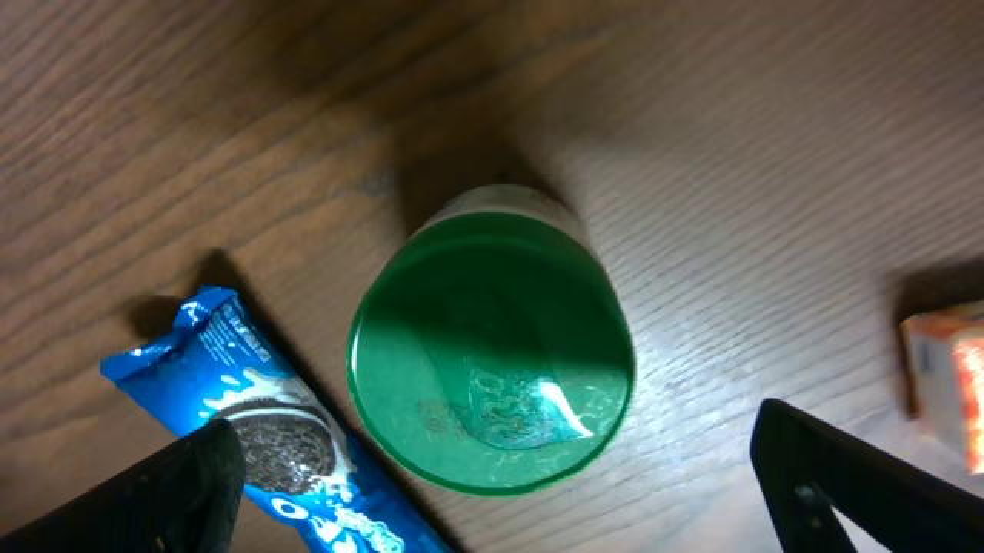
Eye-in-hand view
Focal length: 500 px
Query: How far ahead, along the approach direction, is the blue OREO pack from the gripper fingers in mm? Tell me briefly.
Result: About 79 millimetres along the axis.
Query: In gripper coordinates, how is the green lid offset from the fingertips in mm? Tell me briefly.
Result: 2 millimetres to the right, 7 millimetres up and 20 millimetres forward, gripper frame.
Query: Which side of the fingers is the blue OREO pack on, and how far over in mm? Tell me briefly.
Result: Roughly 104 millimetres to the left.
